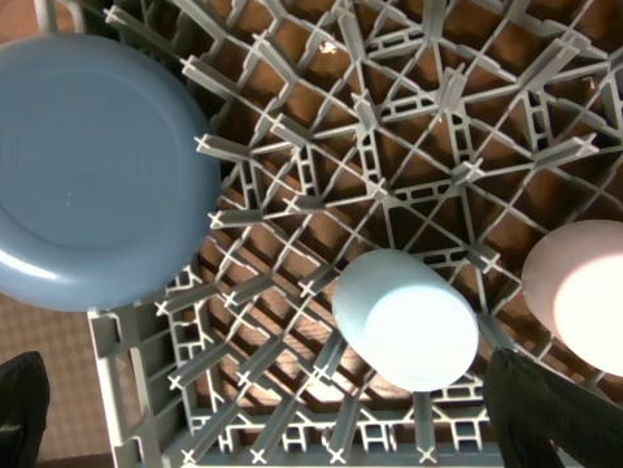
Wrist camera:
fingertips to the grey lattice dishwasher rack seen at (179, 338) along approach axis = 24 centimetres.
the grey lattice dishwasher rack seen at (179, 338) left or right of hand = Left.
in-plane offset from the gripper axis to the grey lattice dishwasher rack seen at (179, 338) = Left by 8 centimetres, down by 18 centimetres.
